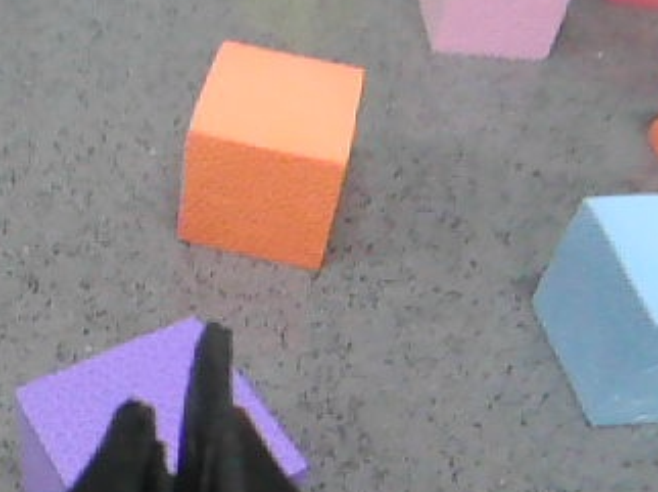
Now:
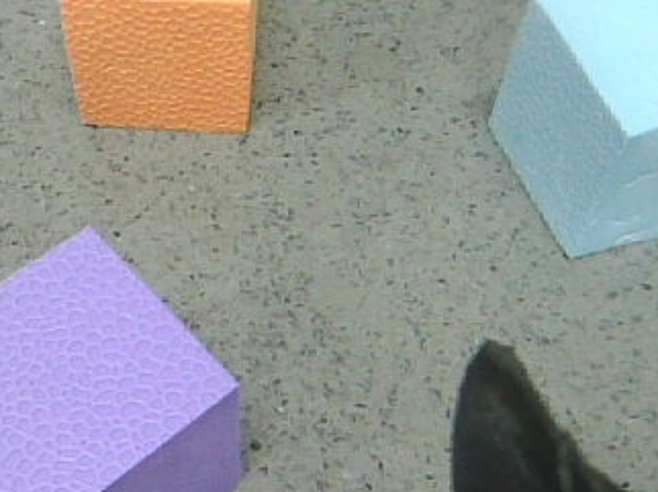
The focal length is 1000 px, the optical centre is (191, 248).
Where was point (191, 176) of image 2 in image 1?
[266, 299]
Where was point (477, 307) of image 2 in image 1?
[505, 453]
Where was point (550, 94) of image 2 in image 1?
[591, 280]
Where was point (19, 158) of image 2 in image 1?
[119, 258]
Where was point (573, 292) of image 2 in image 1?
[591, 456]
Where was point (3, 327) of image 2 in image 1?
[114, 380]
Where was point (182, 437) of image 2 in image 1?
out of view
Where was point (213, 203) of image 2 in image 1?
[283, 324]
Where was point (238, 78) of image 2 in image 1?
[322, 222]
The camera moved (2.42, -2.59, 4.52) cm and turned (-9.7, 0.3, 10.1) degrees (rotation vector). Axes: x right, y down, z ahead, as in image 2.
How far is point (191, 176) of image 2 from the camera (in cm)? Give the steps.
In image 1: (266, 299)
Lens distortion: small
Without the rotation = (266, 299) rotated by (9.7, -0.3, -10.1) degrees = (254, 116)
Shift in x = 254 - 191 = 63 px
Pixels from centre = 254 - 191 = 63 px
Depth = (focal length * move right - pixels from centre * move ahead) / shift = (1000 * 2.42 - 63 * 4.52) / 63 = (2420 - 284.76) / 63 = 2135.24 / 63 = 33.9 cm
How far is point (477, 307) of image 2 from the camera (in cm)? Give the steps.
In image 1: (505, 453)
Lens distortion: small
Without the rotation = (505, 453) rotated by (9.7, -0.3, -10.1) degrees = (510, 225)
Shift in y = 225 - 307 = -82 px
Pixels from centre = 225 - 248 = -23 px
Depth = (focal length * move down - pixels from centre * move ahead) / shift = (1000 * (-2.59) - (-23) * 4.52) / (-82) = (-2590 - (-103.96)) / (-82) = -2486.04 / (-82) = 30.3 cm
